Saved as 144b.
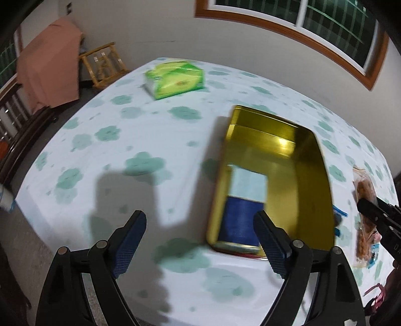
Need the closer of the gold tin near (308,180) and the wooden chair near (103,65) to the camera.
the gold tin
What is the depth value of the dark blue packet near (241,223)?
around 17.3 cm
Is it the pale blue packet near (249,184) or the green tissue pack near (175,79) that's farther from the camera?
the green tissue pack
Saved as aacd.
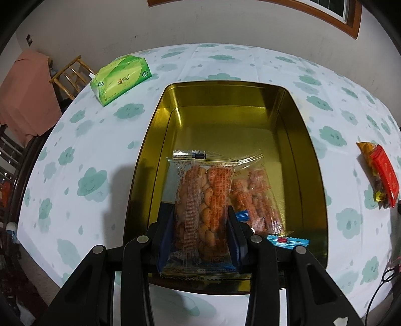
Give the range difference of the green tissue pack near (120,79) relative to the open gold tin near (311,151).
around 12.8 cm
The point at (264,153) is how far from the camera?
around 18.6 cm
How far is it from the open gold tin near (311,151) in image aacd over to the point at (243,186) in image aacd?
around 8.4 cm
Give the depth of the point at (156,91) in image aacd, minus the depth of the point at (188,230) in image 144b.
8.9 cm
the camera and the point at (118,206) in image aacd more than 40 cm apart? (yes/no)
no
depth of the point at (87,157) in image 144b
around 23.2 cm
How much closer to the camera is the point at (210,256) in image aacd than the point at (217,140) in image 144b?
16.4 cm
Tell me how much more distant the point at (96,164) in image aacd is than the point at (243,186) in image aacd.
around 6.0 cm
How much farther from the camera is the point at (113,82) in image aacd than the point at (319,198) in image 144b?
6.2 cm
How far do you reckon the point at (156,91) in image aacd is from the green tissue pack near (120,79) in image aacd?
around 9.2 cm
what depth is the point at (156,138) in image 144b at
around 26.3 cm
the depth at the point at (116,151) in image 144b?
around 24.3 cm
